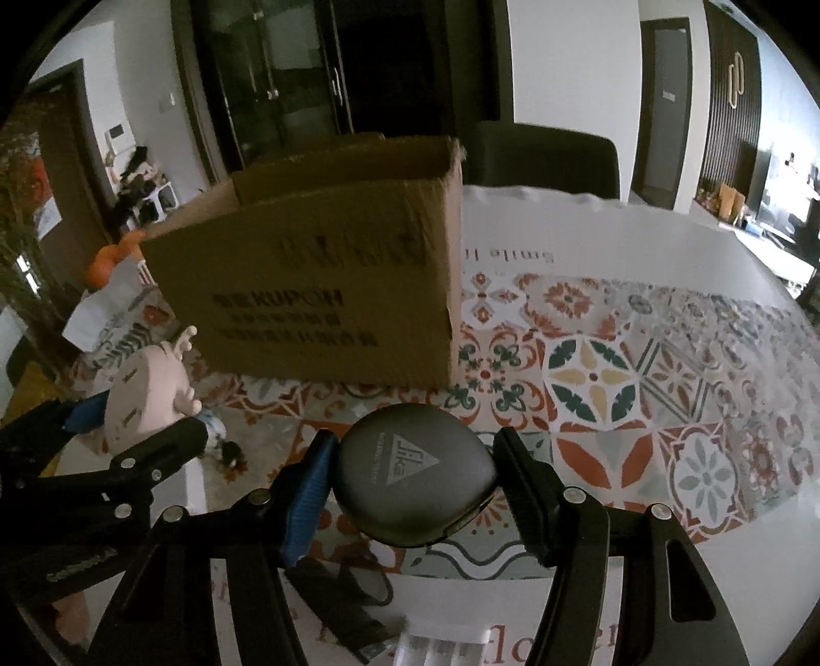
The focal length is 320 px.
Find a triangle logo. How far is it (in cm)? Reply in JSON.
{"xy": [408, 459], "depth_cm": 9.7}
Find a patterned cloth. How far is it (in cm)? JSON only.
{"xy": [681, 398], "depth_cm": 19.6}
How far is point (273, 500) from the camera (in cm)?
7.2
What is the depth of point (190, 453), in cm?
11.2
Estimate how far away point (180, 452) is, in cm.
10.4
